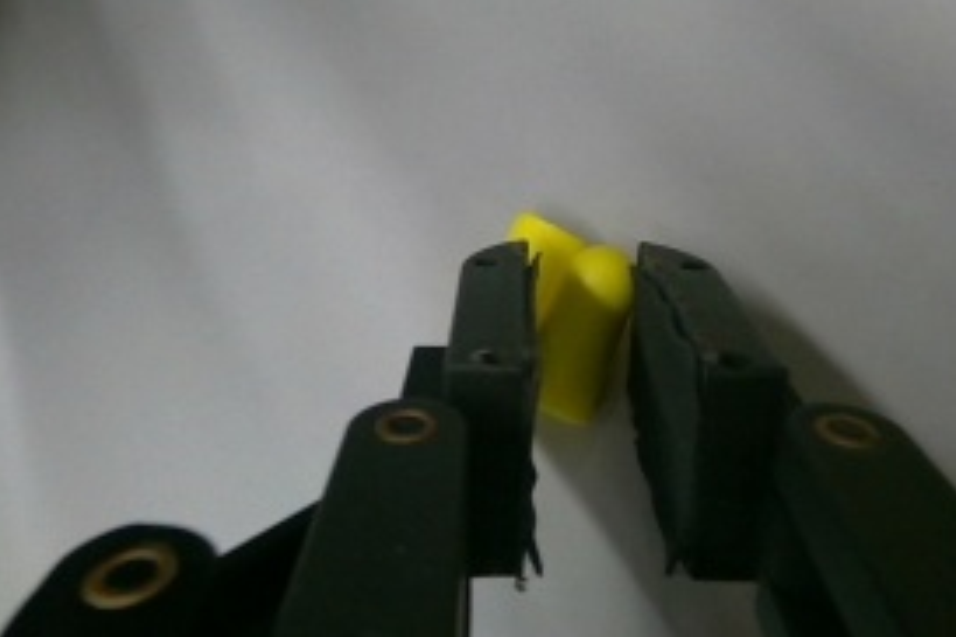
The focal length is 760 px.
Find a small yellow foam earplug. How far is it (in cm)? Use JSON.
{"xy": [583, 327], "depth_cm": 9.3}
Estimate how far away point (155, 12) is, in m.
0.178
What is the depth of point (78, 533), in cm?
12.9
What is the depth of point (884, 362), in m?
0.104
